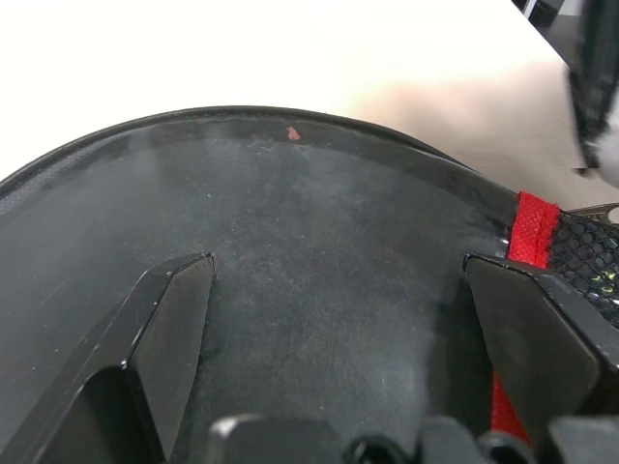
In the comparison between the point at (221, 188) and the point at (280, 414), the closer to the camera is the point at (280, 414).
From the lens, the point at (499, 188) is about 12.5 centimeters away.
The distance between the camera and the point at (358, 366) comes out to 9.5 centimeters.
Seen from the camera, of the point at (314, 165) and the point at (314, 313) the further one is the point at (314, 165).
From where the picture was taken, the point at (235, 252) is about 11.5 centimeters away.
